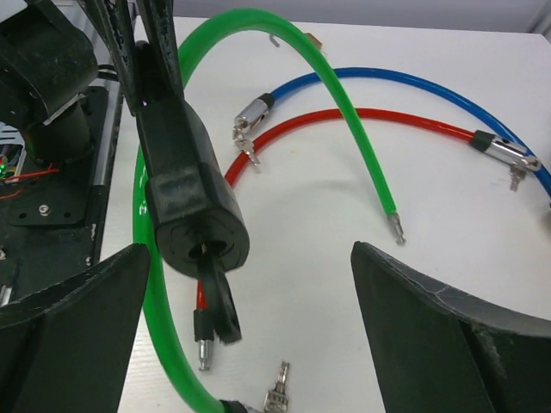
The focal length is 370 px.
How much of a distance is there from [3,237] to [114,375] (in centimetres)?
29.4

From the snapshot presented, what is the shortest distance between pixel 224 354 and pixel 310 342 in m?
0.07

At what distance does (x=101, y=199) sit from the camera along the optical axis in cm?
36.4

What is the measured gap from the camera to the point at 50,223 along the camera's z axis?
1.096 ft

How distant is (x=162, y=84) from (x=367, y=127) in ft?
1.27

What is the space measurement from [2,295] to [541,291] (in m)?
0.50

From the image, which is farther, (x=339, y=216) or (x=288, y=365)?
(x=339, y=216)

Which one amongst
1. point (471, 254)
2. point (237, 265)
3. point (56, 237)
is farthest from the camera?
point (471, 254)

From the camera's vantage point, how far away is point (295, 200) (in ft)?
1.32

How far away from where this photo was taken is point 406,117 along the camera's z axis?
19.40 inches

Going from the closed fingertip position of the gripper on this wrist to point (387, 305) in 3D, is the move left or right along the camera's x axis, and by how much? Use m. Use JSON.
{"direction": "right", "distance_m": 0.044}

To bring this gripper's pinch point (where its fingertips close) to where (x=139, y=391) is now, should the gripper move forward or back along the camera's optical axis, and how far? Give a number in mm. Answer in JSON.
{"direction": "forward", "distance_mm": 130}

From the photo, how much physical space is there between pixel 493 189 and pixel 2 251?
1.712ft

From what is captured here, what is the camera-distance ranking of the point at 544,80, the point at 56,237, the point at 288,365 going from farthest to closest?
the point at 544,80 > the point at 56,237 > the point at 288,365

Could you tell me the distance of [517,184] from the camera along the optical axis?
18.23 inches

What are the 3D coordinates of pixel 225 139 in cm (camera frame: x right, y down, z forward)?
(-5.9, -7.9, 43.7)

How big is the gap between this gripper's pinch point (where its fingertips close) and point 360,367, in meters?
0.22

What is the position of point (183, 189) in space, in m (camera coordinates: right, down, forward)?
(-0.026, -0.005, 0.106)

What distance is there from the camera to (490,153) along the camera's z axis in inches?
18.88

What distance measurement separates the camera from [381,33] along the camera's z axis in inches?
24.09

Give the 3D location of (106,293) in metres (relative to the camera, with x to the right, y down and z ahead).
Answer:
(-0.048, 0.025, 0.103)

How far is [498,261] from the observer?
1.299ft

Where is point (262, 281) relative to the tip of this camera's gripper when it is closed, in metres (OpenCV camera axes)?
(-0.002, 0.052, 0.195)

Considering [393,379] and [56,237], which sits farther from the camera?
[56,237]

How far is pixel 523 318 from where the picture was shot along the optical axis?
7.6 cm

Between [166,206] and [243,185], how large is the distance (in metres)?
0.30

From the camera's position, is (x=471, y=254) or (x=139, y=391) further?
(x=471, y=254)
